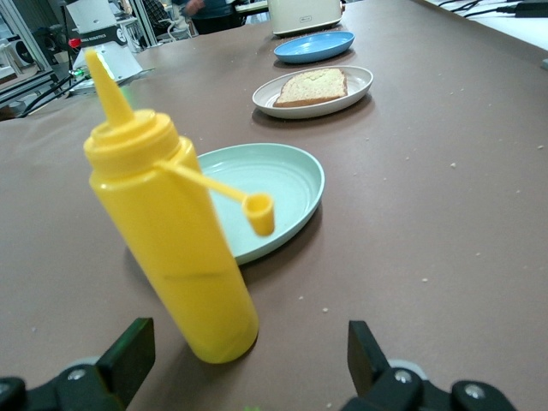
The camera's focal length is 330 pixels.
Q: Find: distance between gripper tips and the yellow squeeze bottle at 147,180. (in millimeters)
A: 88 millimeters.
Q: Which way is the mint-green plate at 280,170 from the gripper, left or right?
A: Right.
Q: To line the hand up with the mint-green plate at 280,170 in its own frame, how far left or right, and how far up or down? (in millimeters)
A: Right: 18 millimeters / up: 75 millimeters.
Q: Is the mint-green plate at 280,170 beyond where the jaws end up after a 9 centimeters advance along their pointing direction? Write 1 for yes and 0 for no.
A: 1
